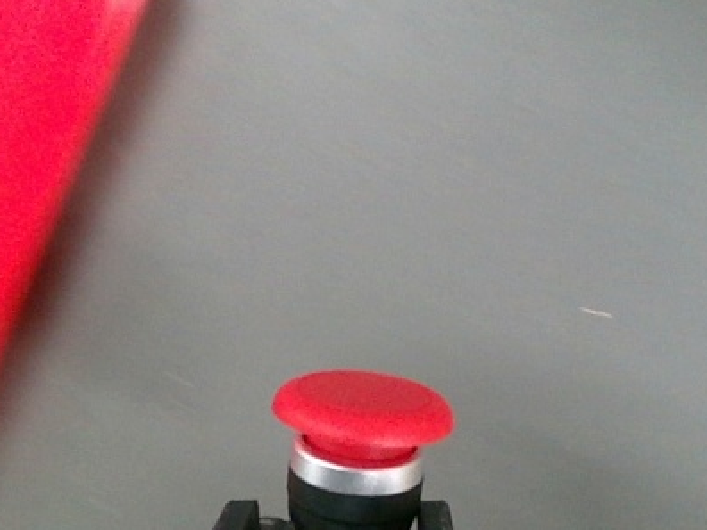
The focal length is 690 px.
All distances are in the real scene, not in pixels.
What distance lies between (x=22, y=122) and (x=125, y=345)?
11.8cm

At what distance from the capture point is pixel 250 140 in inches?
13.03

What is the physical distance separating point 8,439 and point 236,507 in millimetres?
269

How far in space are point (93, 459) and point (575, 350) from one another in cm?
25.5

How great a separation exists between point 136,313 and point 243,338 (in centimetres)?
5.6

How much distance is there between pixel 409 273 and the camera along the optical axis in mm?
331

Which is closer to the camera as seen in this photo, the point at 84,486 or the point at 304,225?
the point at 304,225

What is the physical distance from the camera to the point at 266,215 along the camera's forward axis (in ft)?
1.10

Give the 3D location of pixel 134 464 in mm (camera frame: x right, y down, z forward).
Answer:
(-115, 106, 363)

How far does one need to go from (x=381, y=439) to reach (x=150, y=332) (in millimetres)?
242

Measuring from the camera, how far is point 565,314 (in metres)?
0.32

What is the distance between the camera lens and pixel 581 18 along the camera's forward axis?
1.001ft

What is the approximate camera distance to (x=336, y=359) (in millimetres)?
341

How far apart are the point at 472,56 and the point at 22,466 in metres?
0.31

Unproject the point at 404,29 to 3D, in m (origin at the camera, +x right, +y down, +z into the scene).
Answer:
(0.023, -0.105, 0.315)

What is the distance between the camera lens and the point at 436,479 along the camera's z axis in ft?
1.12

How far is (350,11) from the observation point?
0.32 meters

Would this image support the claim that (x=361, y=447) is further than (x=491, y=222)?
No

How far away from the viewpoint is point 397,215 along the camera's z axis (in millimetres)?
327

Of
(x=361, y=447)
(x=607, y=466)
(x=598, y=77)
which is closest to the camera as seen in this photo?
(x=361, y=447)

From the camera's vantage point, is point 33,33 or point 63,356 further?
point 63,356

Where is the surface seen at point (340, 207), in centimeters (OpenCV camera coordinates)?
(-0.6, -2.7, 33.0)

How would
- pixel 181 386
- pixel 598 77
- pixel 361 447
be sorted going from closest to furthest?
pixel 361 447 → pixel 598 77 → pixel 181 386
